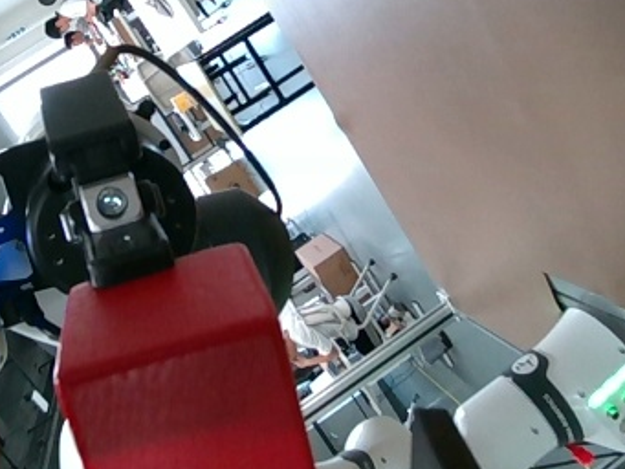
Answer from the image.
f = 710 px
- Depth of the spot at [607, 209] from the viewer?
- Approximately 30.6 inches.
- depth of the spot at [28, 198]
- Approximately 13.6 inches.
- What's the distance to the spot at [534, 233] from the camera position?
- Approximately 38.6 inches.
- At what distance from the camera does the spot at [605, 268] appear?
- Approximately 34.1 inches.
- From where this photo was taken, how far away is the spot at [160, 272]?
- Approximately 9.2 inches.
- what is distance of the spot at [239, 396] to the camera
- Approximately 7.1 inches.
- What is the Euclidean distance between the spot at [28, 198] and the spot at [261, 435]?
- Approximately 8.6 inches.
